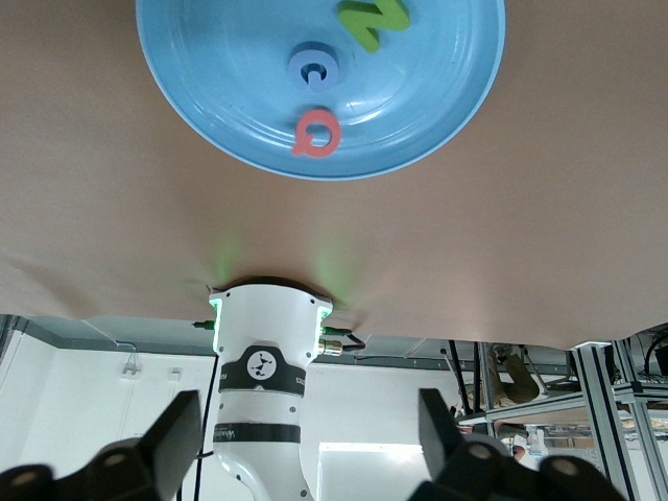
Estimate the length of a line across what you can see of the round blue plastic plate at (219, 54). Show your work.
Physical size ≈ 19.3 cm
Edge pixels: (162, 89), (488, 89)
Size in the image = 488 - 162 = 326 px
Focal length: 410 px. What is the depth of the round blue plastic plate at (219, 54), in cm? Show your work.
Depth = focal length * physical size / size in the image = 410 * 19.3 / 326 = 24.3 cm
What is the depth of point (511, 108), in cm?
27.6
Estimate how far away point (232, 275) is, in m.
0.550
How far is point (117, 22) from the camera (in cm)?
23.1
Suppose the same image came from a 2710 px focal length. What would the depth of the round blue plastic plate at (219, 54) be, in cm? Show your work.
Depth = focal length * physical size / size in the image = 2710 * 19.3 / 326 = 160.4 cm
